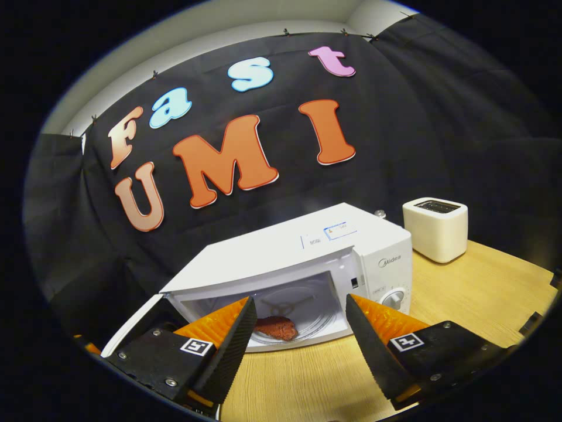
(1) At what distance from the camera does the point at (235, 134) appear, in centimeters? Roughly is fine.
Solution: Its depth is about 62 cm.
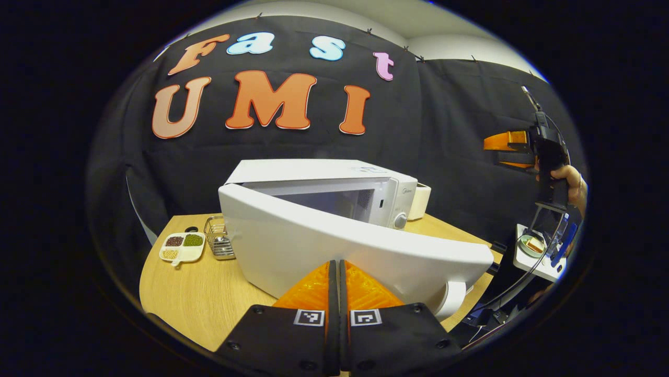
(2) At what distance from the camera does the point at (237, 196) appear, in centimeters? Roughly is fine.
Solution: Its depth is about 19 cm.
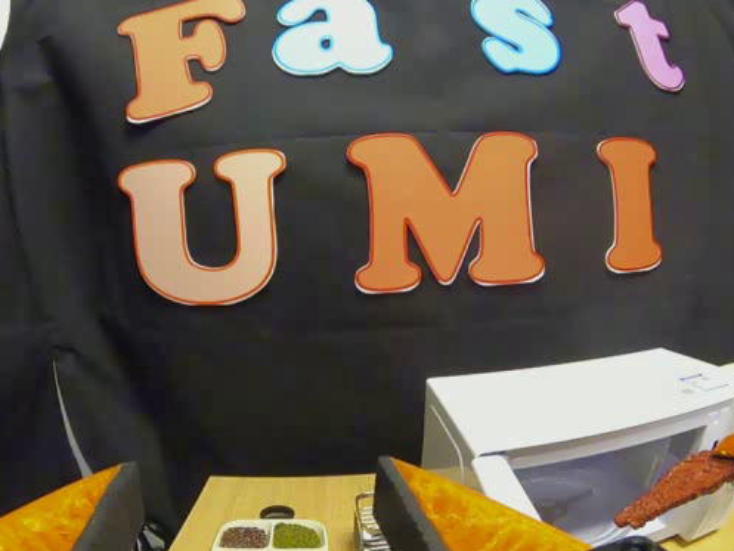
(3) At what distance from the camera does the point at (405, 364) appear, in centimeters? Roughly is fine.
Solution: Its depth is about 86 cm.
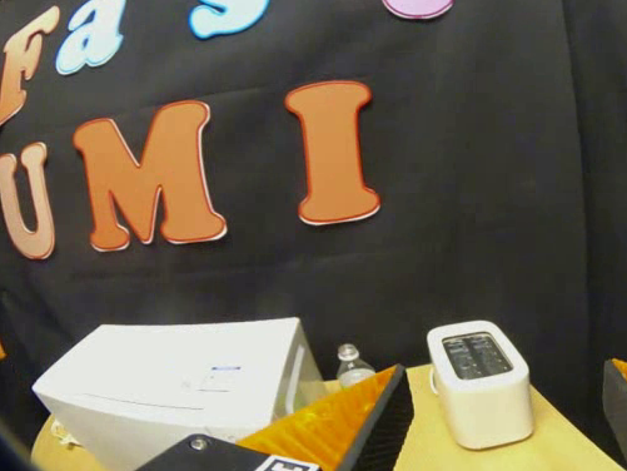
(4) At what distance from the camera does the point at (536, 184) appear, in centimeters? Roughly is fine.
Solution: Its depth is about 76 cm.
